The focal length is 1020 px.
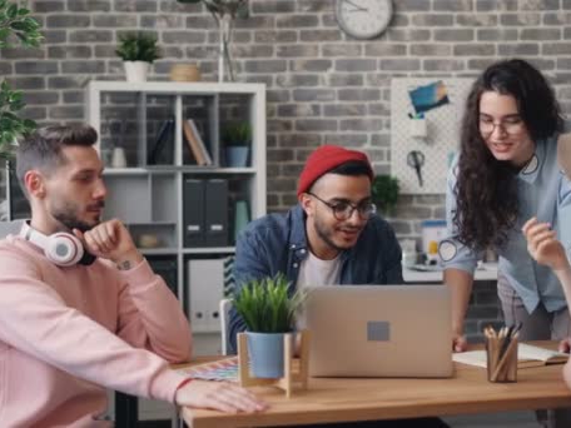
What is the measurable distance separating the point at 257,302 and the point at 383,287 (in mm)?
343

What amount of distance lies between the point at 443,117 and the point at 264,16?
1.13 metres

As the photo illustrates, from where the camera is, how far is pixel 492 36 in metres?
5.72

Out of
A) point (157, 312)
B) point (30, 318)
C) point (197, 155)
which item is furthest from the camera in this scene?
point (197, 155)

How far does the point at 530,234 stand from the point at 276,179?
321cm

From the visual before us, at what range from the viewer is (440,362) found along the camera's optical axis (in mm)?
2381

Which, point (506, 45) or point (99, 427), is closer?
point (99, 427)

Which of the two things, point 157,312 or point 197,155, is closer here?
point 157,312

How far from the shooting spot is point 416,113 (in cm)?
568

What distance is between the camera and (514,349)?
2.31 metres

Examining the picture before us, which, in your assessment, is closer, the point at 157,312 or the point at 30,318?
the point at 30,318

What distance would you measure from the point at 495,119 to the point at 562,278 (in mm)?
677

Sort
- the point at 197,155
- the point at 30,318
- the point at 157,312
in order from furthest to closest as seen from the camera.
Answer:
the point at 197,155, the point at 157,312, the point at 30,318

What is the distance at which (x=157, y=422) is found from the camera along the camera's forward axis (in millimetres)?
5250

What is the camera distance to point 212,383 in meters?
2.12

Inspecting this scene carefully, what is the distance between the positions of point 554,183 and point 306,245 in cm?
79

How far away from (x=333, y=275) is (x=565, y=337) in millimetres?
749

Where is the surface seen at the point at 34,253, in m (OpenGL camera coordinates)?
(-0.60, -0.09, -2.46)

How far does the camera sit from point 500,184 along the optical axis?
3.16 meters

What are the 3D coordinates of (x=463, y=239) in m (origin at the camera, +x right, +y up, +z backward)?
(0.56, -0.08, -3.18)

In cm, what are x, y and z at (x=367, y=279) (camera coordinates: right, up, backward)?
(25, -20, -306)

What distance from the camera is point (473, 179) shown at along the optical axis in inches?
125

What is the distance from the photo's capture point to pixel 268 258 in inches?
118
